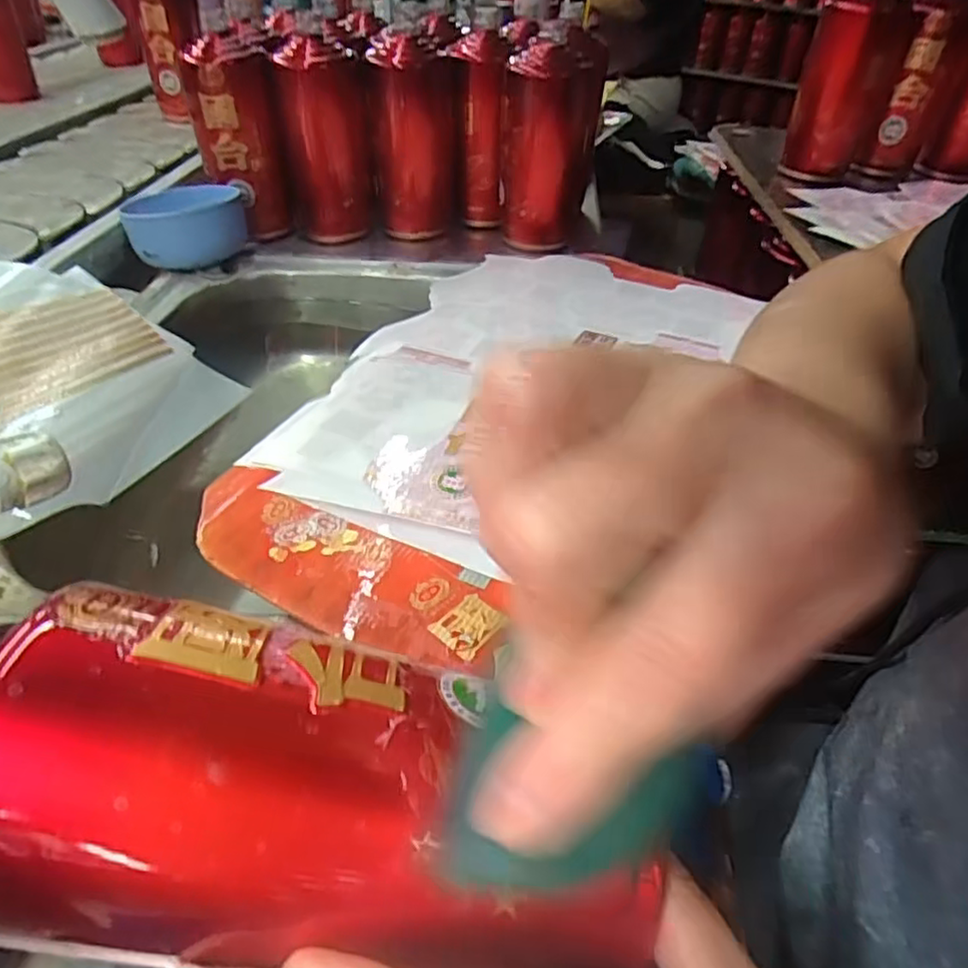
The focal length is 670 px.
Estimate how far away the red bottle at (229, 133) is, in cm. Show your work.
Endpoints: (225, 28), (262, 242)
Real span ≈ 21.0 cm
Span in pixels = √((262 - 225)² + (242 - 28)²) = 217 px
Depth = focal length · real span / span in pixels = 670 · 21.0 / 217 = 64.8 cm
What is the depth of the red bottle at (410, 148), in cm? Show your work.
Endpoints: (404, 29), (423, 241)
Real span ≈ 22.0 cm
Span in pixels = √((423 - 404)² + (241 - 29)²) = 213 px
Depth = focal length · real span / span in pixels = 670 · 22.0 / 213 = 69.2 cm
